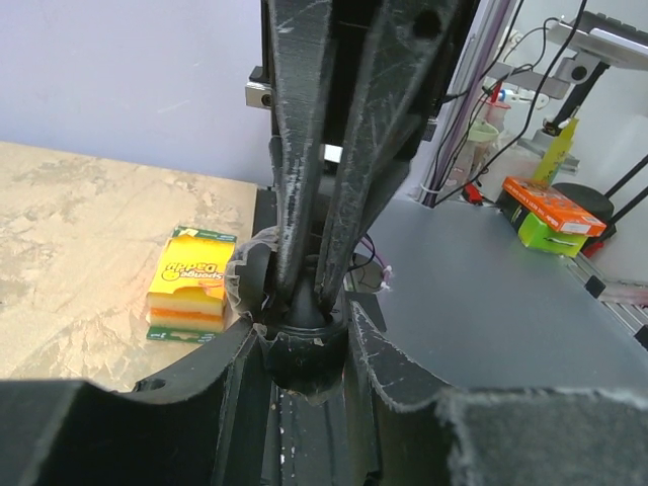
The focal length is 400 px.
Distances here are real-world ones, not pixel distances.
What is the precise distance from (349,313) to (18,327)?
0.370 metres

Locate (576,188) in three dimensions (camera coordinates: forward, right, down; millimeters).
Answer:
(1800, 1133, -264)

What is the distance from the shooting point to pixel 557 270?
684 millimetres

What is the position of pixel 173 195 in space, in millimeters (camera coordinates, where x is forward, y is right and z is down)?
(609, -243, -78)

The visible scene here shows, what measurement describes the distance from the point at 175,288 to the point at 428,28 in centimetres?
33.6

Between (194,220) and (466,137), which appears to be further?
(466,137)

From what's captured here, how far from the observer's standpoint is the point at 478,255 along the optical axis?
2.173 feet

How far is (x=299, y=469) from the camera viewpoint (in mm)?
303

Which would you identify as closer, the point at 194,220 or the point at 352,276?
the point at 352,276

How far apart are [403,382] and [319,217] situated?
0.056 m

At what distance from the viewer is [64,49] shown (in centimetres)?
60.4

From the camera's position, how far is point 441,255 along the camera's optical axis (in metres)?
0.633

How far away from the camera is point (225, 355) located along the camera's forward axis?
0.090 m

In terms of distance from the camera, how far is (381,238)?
2.068 ft

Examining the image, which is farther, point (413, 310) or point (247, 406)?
point (413, 310)

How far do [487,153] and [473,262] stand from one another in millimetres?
301

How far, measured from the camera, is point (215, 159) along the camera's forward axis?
723 millimetres

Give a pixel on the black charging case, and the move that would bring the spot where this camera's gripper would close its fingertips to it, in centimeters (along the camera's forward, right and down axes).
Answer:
(304, 371), offset (-4.3, 0.1, 0.9)
